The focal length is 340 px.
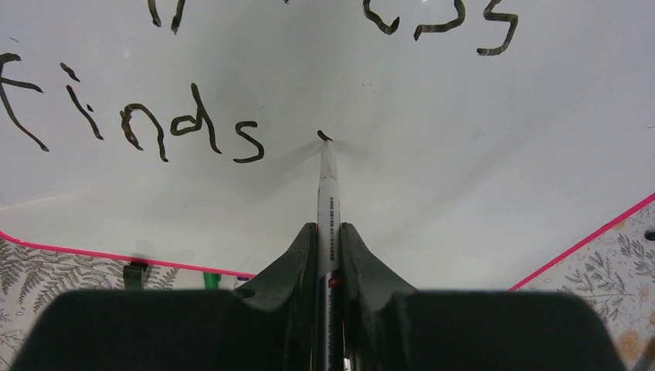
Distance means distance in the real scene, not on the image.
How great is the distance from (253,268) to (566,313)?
265 mm

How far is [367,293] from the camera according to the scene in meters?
0.073

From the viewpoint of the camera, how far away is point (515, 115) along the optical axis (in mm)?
162

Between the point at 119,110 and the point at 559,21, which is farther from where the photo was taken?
the point at 119,110

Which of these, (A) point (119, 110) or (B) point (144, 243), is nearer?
(A) point (119, 110)

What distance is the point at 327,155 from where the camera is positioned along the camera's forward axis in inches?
6.57

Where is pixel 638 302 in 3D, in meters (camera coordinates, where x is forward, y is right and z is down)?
(0.411, 0.382, 0.141)

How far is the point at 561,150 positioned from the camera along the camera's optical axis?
0.581ft

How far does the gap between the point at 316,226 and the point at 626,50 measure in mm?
149

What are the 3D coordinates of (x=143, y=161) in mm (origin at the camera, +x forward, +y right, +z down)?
(188, -106, -16)

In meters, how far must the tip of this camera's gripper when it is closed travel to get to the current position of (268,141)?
0.060

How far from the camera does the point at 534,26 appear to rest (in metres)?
0.131

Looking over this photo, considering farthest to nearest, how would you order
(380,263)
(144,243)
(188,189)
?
(144,243)
(188,189)
(380,263)

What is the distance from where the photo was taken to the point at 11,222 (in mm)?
229

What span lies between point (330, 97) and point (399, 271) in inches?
7.03

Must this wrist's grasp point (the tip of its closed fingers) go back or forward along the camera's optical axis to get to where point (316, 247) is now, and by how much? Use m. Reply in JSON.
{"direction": "back", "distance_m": 0.033}

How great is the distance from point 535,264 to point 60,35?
333 mm

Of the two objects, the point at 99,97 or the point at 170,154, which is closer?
the point at 99,97

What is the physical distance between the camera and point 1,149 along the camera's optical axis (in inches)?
7.17

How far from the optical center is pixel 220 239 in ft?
0.806

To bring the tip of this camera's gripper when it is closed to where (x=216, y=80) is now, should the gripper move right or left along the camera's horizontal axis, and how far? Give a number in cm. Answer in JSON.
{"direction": "left", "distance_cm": 5.1}

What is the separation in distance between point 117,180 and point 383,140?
0.159 m

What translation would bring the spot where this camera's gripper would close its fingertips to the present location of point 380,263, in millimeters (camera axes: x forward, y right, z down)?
(-52, 15, 3)

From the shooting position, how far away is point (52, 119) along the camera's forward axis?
0.167 metres

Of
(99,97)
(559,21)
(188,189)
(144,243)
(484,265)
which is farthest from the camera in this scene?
(484,265)

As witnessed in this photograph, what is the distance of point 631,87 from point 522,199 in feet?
0.260

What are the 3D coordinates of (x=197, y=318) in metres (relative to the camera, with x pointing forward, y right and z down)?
(0.032, -0.013, 0.012)
